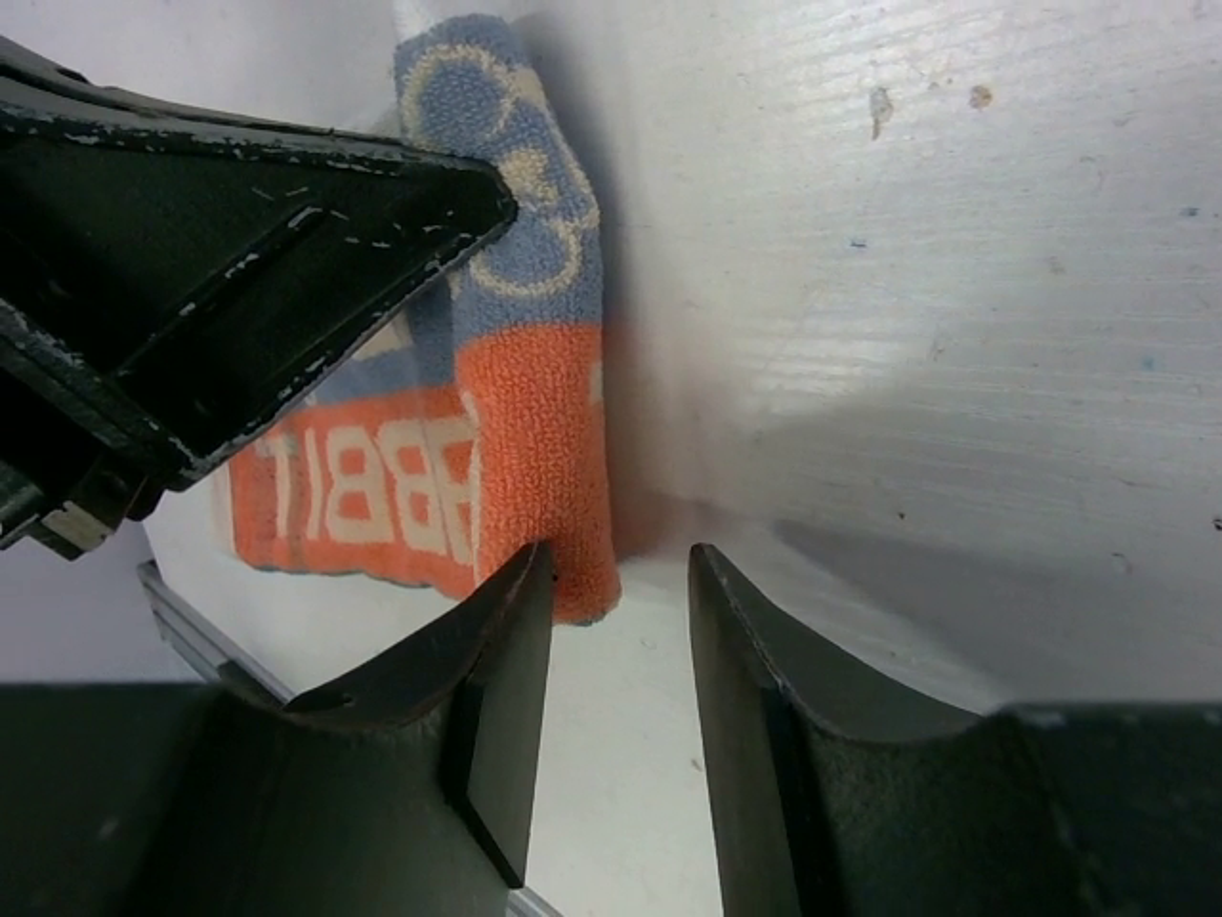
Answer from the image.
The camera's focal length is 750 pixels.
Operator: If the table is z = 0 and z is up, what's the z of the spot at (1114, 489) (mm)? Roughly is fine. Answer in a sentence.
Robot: It's 0 mm up.
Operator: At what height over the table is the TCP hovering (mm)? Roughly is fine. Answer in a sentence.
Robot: I'd estimate 29 mm.
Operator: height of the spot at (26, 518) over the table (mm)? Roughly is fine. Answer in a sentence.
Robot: Its height is 110 mm.
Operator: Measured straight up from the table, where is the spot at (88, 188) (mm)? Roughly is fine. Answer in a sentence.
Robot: It's 86 mm up.
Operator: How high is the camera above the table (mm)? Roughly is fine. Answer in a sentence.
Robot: The camera is at 122 mm.
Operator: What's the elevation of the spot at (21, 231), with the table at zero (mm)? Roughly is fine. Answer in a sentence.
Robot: It's 96 mm up.
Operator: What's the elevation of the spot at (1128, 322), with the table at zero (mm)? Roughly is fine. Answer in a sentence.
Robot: It's 0 mm up.
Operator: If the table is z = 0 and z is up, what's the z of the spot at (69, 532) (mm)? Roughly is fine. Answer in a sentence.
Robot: Its height is 106 mm.
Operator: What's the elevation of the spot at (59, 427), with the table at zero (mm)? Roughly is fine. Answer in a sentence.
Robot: Its height is 100 mm.
